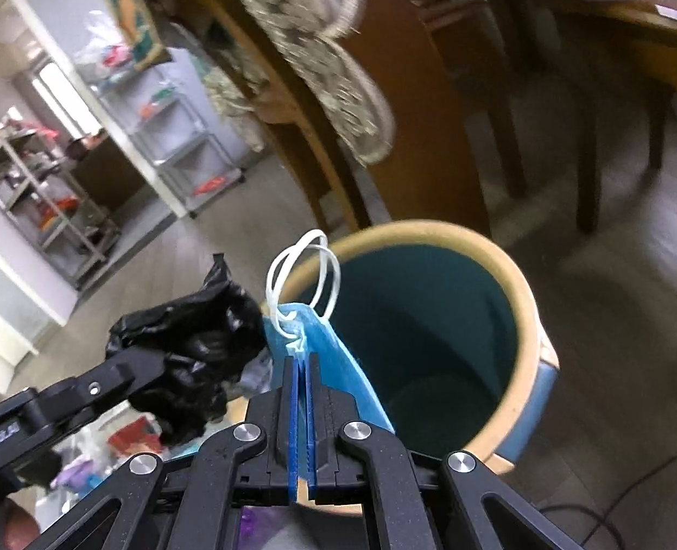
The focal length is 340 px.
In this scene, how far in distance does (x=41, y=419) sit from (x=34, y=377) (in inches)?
89.78

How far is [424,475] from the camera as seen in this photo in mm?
69

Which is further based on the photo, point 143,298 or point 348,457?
point 143,298

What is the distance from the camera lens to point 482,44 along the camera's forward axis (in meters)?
0.429

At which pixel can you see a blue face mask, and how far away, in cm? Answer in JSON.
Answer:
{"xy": [334, 353], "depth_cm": 12.8}

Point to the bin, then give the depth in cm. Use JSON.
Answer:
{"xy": [526, 305], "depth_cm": 20.3}

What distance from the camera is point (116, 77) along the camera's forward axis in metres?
1.049

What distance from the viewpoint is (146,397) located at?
13.0cm

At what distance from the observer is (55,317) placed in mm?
1576

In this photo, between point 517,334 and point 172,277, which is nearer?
point 517,334

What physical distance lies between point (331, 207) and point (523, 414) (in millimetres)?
865

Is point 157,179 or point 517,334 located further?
point 157,179

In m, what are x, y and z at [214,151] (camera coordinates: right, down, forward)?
(-0.608, -0.626, 1.519)

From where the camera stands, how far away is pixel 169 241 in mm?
1491

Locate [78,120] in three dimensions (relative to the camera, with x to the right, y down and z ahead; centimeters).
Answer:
(-298.9, -188.5, 274.2)

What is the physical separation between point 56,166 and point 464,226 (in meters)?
2.849

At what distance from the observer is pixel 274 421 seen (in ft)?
0.274

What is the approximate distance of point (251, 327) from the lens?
6.25 inches

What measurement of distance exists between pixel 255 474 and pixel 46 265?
2586 mm
